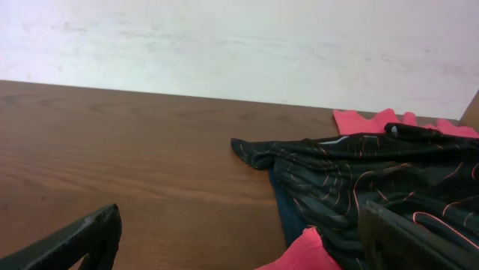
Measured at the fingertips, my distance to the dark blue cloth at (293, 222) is 0.22m.
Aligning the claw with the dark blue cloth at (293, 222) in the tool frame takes 0.07m right and 0.15m down.
